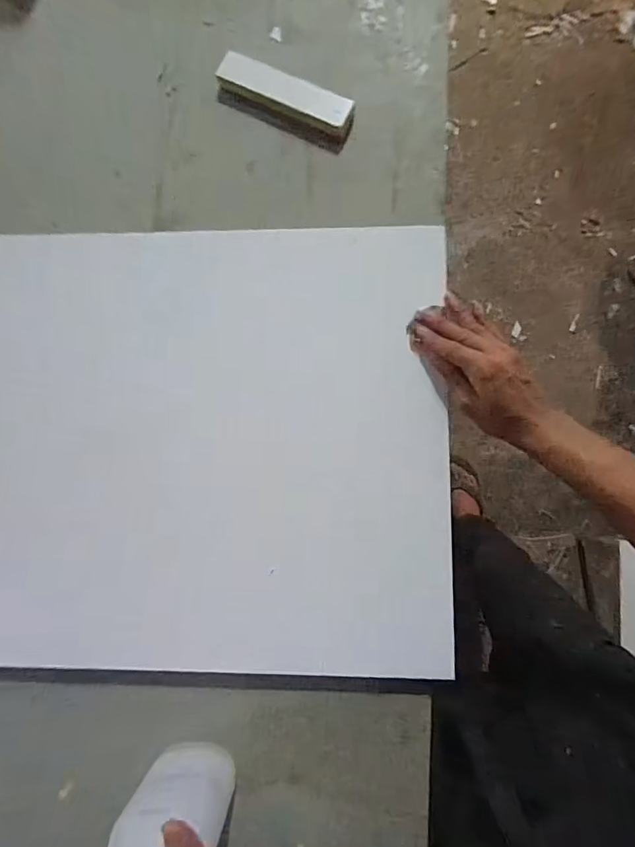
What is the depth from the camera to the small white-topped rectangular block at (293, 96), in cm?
51.7
